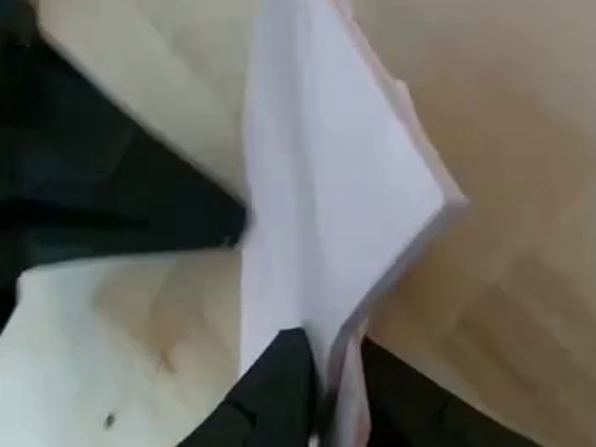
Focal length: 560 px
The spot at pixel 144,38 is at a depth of 18 cm.
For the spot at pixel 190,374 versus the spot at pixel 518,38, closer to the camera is the spot at pixel 518,38.
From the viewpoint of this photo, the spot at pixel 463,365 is 10 cm away.
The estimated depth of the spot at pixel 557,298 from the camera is 9 cm.
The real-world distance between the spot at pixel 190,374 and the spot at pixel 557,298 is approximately 10 cm.
